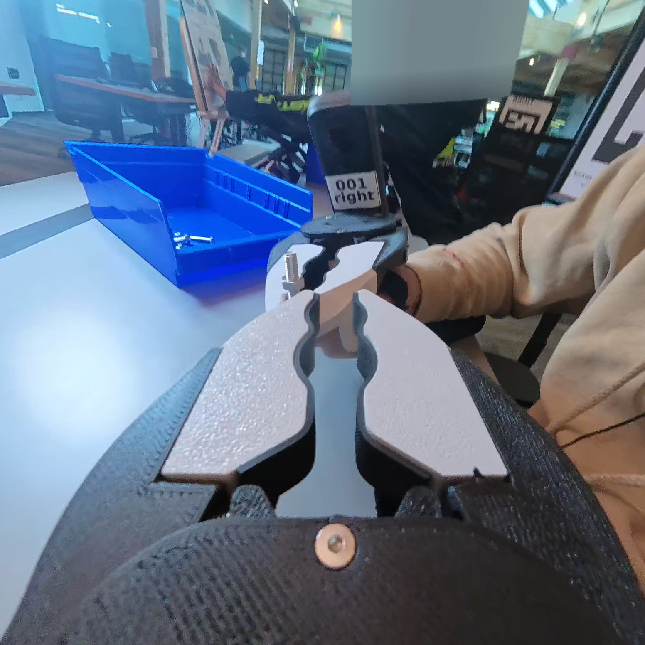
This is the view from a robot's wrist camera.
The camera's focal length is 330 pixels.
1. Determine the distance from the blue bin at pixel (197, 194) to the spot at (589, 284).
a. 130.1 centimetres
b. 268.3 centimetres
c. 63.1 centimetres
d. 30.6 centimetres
c
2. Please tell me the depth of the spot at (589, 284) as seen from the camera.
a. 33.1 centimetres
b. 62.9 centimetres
a
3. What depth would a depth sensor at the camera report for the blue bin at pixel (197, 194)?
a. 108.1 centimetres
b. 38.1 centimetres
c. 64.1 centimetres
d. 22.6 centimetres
c
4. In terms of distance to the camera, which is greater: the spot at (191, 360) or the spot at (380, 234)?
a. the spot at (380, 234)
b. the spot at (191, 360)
b
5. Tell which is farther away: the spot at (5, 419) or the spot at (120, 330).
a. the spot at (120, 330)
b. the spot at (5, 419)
a
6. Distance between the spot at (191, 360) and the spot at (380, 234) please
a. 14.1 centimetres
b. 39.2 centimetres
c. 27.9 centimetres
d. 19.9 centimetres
d
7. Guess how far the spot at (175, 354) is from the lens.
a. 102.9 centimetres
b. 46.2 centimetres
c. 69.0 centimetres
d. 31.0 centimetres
d
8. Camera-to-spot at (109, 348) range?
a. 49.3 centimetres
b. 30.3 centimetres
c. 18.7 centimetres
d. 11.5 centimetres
b
